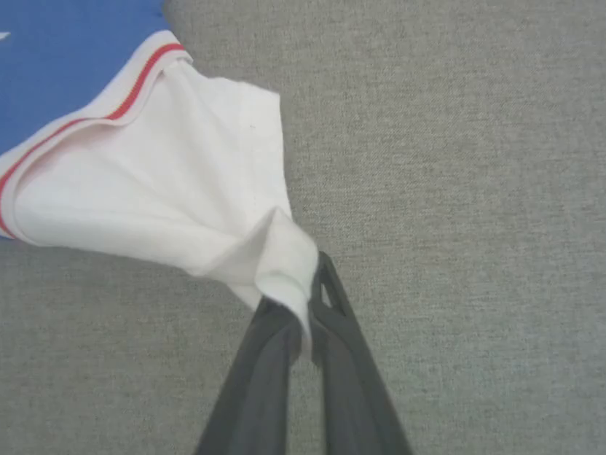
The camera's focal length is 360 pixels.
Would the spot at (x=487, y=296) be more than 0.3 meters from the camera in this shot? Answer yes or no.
No.
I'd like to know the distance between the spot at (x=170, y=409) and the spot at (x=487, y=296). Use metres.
0.135 meters.
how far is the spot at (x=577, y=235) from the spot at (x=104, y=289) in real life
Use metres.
0.200 meters.
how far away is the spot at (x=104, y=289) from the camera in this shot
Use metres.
0.148 meters.
